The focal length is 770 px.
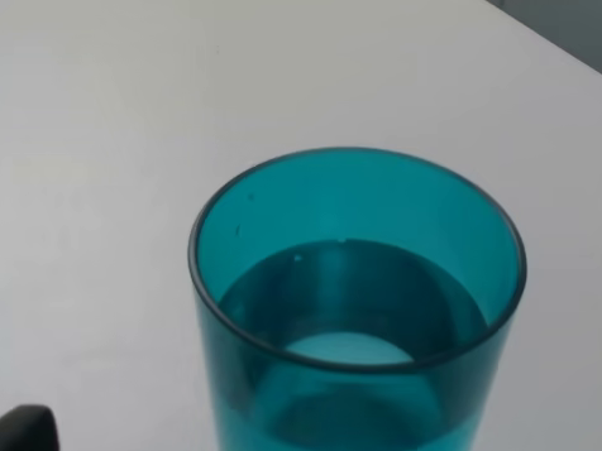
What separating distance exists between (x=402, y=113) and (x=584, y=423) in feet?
0.532

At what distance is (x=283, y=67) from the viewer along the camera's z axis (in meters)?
0.373

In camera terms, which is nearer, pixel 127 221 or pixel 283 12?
pixel 127 221

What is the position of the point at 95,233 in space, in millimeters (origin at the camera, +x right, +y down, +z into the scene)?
(-77, 3, 293)

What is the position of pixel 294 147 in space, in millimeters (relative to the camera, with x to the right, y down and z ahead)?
(-3, -33, 327)

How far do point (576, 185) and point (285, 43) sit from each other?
0.162 metres

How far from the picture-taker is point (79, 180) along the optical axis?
316 mm

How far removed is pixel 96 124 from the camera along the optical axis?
34.3cm

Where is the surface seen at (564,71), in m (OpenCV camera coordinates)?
(0.128, -0.075, 0.370)

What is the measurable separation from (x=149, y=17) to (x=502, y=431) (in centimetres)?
28.5

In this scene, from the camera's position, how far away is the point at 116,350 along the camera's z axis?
254 millimetres

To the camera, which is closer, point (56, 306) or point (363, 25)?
point (56, 306)

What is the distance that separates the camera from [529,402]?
23.7 cm

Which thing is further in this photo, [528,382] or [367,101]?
[367,101]

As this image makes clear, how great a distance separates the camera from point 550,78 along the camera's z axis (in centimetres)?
36.5

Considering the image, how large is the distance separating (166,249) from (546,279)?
0.455 ft

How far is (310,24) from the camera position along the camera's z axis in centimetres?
40.2

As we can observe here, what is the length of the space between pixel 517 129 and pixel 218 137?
5.16 inches

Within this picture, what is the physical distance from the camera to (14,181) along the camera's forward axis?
315mm

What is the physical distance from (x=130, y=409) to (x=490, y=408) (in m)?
0.109

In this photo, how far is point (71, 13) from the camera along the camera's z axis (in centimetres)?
41.3
